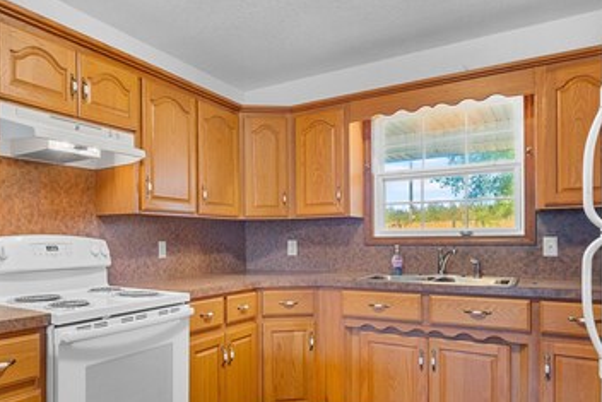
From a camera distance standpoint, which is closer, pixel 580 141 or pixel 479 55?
pixel 580 141

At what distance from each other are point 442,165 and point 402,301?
41.5 inches

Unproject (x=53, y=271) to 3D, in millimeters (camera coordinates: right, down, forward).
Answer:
(-1185, 335, 2117)

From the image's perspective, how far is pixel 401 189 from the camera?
3.47 metres

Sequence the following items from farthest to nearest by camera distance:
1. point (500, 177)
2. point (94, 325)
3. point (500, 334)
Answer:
point (500, 177)
point (500, 334)
point (94, 325)

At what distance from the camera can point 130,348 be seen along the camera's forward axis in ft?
5.96

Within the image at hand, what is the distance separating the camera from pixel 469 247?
3.21m

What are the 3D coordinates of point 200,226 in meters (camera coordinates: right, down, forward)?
(-0.73, 0.19, 3.38)

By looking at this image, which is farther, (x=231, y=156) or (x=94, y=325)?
(x=231, y=156)

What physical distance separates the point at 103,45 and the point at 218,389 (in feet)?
6.06

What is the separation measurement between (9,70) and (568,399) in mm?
2880

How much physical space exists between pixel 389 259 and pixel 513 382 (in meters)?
1.09

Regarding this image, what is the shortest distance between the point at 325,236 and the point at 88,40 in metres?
2.13

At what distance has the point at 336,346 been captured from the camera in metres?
2.91

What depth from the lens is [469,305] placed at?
2.65 m

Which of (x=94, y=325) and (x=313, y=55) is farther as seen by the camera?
(x=313, y=55)

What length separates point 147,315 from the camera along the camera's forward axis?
1919 mm

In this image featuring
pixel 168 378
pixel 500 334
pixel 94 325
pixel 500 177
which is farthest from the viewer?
pixel 500 177

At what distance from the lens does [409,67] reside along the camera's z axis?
3433 millimetres

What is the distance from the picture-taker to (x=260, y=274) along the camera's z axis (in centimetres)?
345

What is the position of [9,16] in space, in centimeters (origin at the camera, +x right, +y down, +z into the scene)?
(-118, -75, 183)

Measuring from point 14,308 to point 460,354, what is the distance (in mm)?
2191

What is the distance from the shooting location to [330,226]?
142 inches
